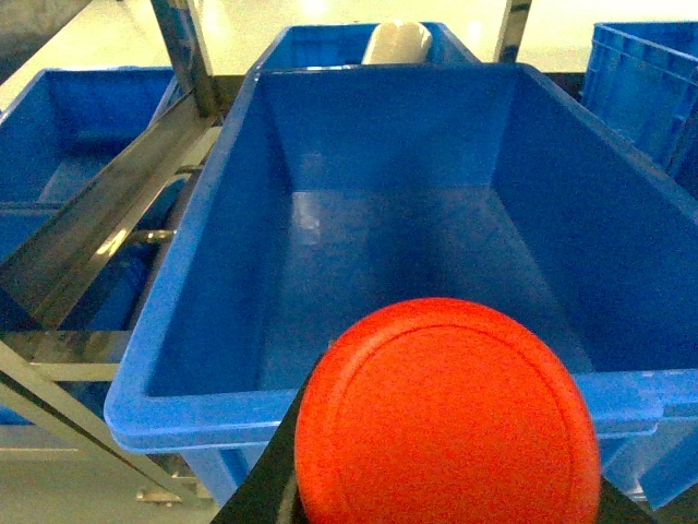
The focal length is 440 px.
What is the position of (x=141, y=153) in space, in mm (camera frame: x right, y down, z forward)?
(-360, -197, 725)

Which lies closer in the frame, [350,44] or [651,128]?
[651,128]

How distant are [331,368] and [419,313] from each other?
15mm

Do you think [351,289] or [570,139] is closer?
[570,139]

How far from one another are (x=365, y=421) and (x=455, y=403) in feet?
0.041

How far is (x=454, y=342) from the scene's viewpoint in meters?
0.062

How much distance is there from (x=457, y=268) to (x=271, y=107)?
31.9 centimetres

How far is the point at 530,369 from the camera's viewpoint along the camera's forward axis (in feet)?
0.203

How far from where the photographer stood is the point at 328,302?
1.596 ft

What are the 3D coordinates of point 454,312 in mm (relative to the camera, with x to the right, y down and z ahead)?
(14, 6, 64)

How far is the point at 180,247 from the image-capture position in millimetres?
271

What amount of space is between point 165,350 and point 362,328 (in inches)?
7.06

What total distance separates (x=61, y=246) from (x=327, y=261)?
0.314 m

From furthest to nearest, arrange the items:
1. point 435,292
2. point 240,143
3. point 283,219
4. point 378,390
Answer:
point 283,219 > point 435,292 > point 240,143 > point 378,390

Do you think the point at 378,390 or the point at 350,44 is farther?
the point at 350,44

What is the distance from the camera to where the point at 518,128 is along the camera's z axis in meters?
0.561

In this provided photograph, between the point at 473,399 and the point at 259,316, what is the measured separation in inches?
15.74

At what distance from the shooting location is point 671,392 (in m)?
0.188

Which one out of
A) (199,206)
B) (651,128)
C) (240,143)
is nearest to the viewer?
(199,206)

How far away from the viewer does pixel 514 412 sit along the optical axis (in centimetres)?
6.0

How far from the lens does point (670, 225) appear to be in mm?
309

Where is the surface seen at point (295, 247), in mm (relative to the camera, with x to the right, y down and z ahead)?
(-82, -32, 561)

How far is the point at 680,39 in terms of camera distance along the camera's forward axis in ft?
3.081
